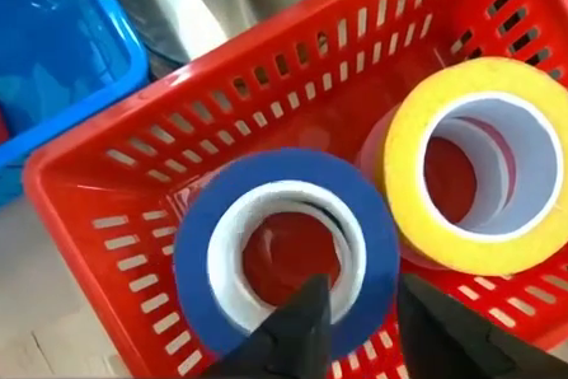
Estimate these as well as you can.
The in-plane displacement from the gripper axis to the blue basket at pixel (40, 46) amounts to 12.4 cm left and 6.3 cm up.
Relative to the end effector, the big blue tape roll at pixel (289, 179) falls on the left.
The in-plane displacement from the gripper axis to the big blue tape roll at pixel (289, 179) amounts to 2.2 cm left and 2.6 cm up.
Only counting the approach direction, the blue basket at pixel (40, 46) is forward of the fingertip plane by 7.6 cm.
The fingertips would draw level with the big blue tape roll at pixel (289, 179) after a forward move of 1.4 cm.
